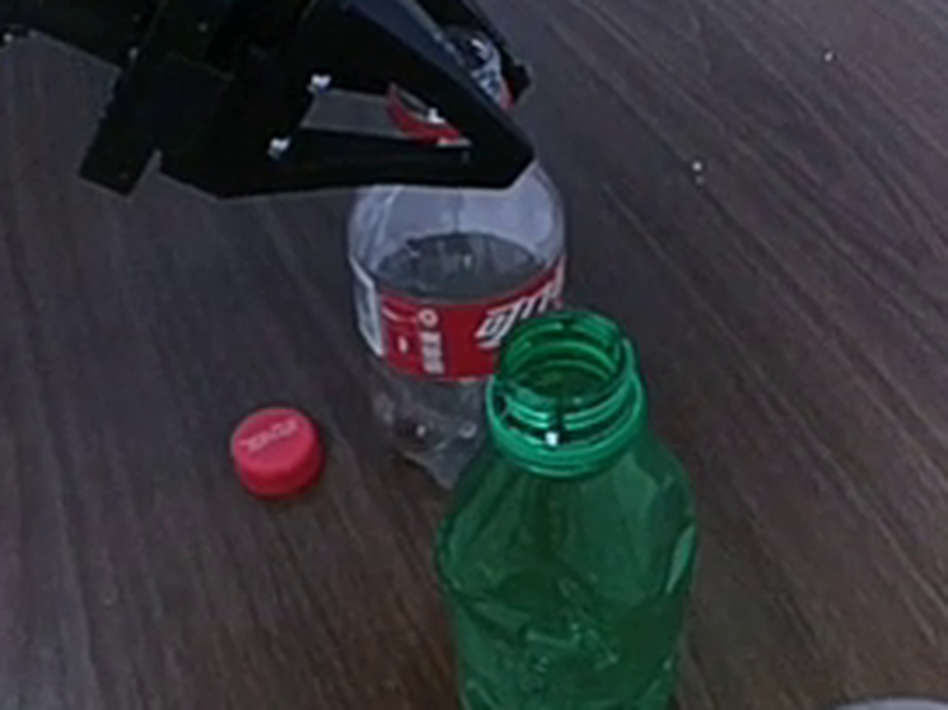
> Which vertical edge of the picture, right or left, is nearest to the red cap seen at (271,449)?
Left.
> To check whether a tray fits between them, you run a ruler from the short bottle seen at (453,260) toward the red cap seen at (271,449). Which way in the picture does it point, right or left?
Left.
